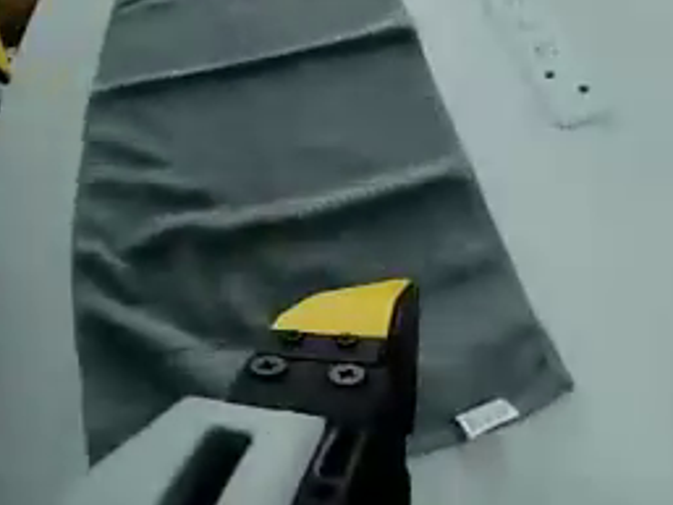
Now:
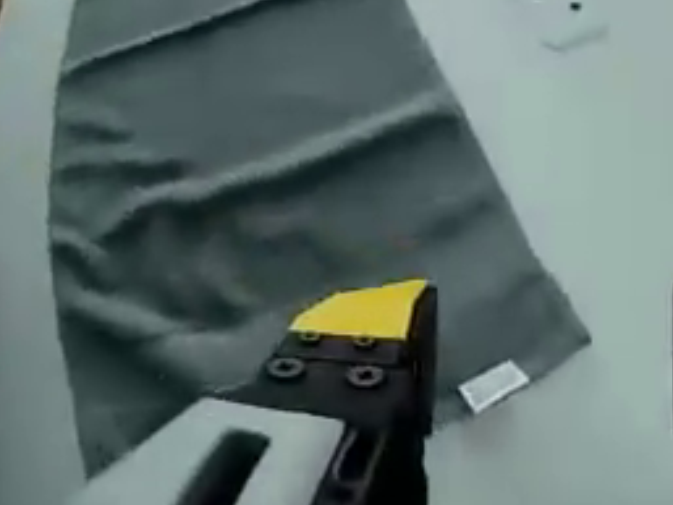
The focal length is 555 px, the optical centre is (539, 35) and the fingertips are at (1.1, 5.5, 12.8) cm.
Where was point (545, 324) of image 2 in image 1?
[535, 370]
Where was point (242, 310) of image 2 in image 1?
[258, 332]
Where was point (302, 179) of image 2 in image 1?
[325, 223]
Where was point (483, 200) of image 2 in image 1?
[488, 257]
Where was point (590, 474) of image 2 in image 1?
out of view
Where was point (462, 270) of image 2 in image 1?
[465, 316]
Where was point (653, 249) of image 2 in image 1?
[638, 312]
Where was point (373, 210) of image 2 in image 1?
[390, 257]
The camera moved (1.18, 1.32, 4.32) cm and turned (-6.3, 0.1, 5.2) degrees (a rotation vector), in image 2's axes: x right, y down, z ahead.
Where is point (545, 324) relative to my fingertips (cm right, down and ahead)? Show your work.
Same point in image 1: (535, 370)
Lens distortion: too large to triangulate
Depth ~ 27.6 cm
Right of the camera ~ 0.3 cm
Down from the camera ~ 16.0 cm
From the fingertips = (right, down, depth) - fingertips = (0.3, 16.0, 27.6) - (1.1, 5.5, 12.8) = (-0.8, 10.5, 14.8) cm
Between the fingers? no
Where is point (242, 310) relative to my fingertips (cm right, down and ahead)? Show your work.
Same point in image 1: (258, 332)
Lens distortion: too large to triangulate
Depth ~ 26.4 cm
Right of the camera ~ -17.7 cm
Down from the camera ~ 16.3 cm
From the fingertips = (right, down, depth) - fingertips = (-17.7, 16.3, 26.4) - (1.1, 5.5, 12.8) = (-18.8, 10.8, 13.6) cm
Between the fingers? no
